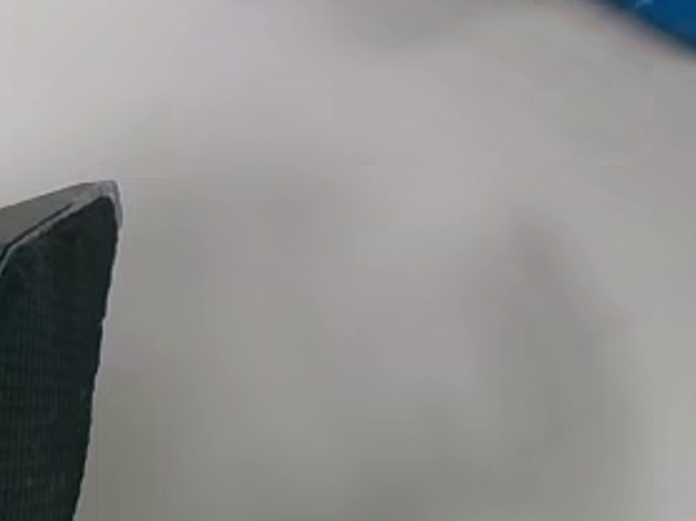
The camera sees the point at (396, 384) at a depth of 15.4 centimetres.
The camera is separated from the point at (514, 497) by 14.2 centimetres.
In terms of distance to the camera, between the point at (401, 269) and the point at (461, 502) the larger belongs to the point at (401, 269).
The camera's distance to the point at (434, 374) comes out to 15.4 centimetres.
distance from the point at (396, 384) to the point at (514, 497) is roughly 2.4 centimetres
